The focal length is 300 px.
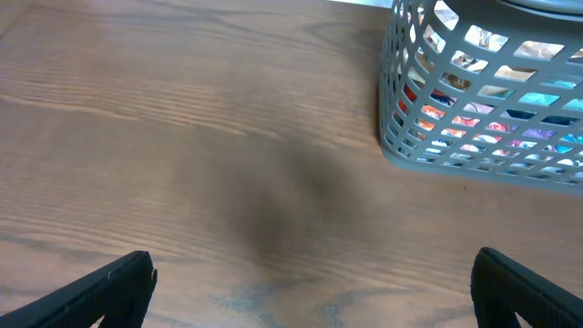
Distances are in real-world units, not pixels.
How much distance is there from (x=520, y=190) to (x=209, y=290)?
43.7cm

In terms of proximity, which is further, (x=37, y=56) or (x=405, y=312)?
(x=37, y=56)

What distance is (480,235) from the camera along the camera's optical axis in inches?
15.02

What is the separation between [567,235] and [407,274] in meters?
0.232

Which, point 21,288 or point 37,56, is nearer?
point 21,288

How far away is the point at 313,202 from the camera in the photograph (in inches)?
15.34

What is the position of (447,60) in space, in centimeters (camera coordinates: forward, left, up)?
(23.4, -12.3, 8.3)

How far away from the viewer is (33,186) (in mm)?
378

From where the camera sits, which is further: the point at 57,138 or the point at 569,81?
the point at 57,138

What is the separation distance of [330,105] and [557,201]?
35.0 cm

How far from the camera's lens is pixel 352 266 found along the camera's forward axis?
0.354 meters

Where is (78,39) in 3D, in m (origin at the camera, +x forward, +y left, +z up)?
(0.508, 0.373, 0.216)

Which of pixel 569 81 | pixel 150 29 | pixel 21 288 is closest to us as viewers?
pixel 569 81

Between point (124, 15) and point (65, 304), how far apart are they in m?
0.630

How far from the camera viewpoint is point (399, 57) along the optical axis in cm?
31.7

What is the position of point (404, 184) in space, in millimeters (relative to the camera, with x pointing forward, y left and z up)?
(410, -153, -28)

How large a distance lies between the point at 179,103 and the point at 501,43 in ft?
1.331

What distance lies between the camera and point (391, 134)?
1.214 ft

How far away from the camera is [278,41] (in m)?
0.532

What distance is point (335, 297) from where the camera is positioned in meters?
0.337

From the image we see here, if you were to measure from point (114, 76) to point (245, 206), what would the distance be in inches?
12.36

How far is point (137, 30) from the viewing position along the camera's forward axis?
52.6 centimetres

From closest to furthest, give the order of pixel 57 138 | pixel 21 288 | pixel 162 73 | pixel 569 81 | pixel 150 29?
1. pixel 569 81
2. pixel 21 288
3. pixel 57 138
4. pixel 162 73
5. pixel 150 29
